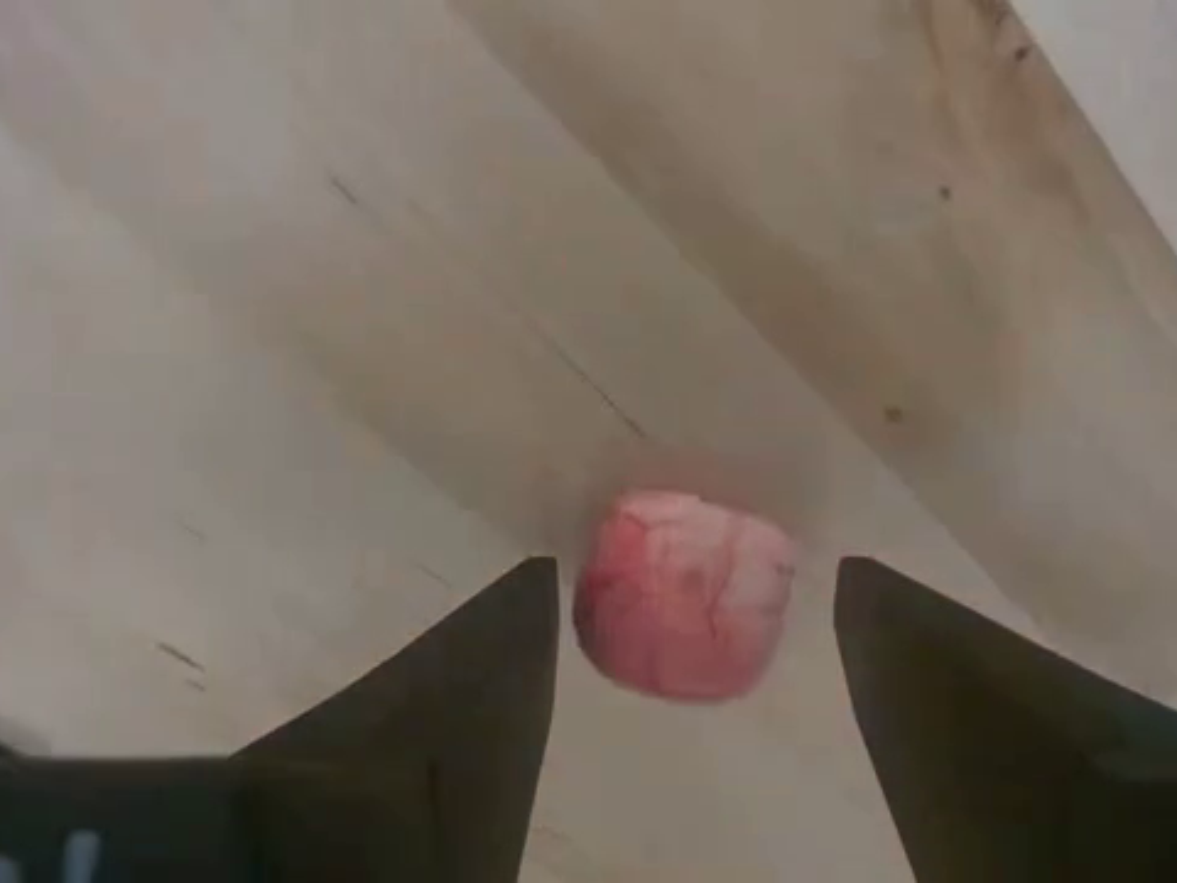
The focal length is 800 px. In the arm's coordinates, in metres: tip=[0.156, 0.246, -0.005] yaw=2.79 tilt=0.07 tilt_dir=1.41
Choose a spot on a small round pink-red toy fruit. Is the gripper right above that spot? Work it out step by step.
Small round pink-red toy fruit: at (685, 604)
Where the gripper would land: (709, 581)
Offset right in the picture ~ -0.004 m
Offset up in the picture ~ 0.002 m
Picture right, in the arm's axes = (cos(yaw), sin(yaw)) = (cos(2.79), sin(2.79)) = (-0.939, 0.344)
Picture up, in the arm's axes = (-sin(yaw), cos(yaw)) = (-0.344, -0.939)
Move = offset right * picture right + offset up * picture up = -0.004 * (-0.939, 0.344) + 0.002 * (-0.344, -0.939) = (0.003, -0.003) m
New position = tip + move = (0.156, 0.246) + (0.003, -0.003) = (0.159, 0.243) m
Distance to move = sqrt(0.003**2 + (-0.003)**2) = 0.004 m
Lined up (within 0.02 m)? 0.004 < 0.02, so yes
